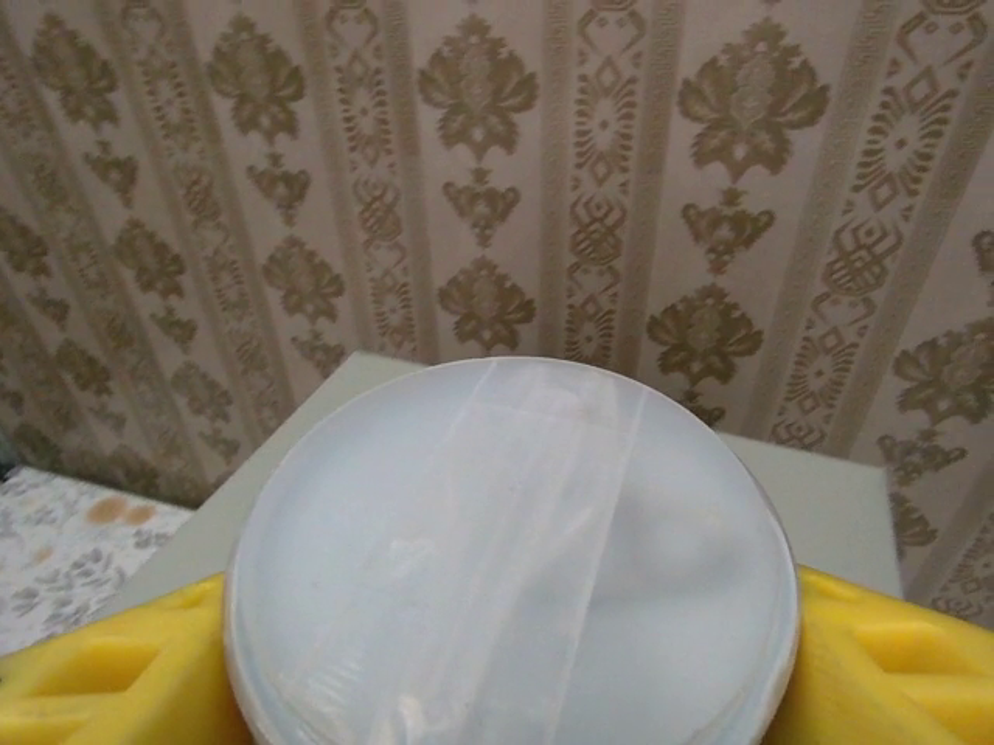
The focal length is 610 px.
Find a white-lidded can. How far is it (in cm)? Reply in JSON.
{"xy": [513, 544], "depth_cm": 7.7}
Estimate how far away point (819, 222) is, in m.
0.315
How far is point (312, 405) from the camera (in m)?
0.235
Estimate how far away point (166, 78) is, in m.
0.380
